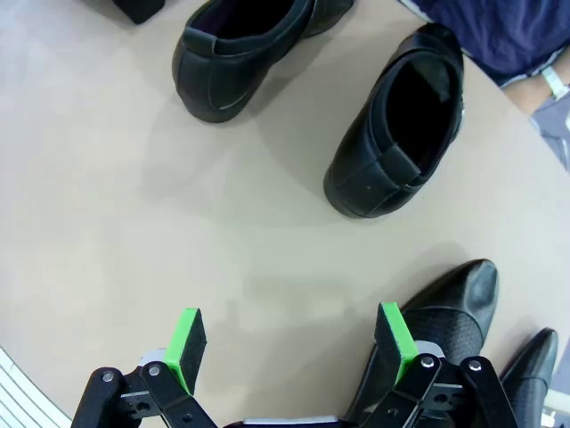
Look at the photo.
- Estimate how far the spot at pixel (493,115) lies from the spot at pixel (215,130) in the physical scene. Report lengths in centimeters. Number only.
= 32.8
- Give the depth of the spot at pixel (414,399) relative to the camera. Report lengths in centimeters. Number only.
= 7.7
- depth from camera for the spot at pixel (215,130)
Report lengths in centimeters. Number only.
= 27.4
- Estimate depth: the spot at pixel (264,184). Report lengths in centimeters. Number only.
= 27.3
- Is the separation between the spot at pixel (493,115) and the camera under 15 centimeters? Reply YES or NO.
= NO.
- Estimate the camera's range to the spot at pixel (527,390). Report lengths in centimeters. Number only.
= 24.1
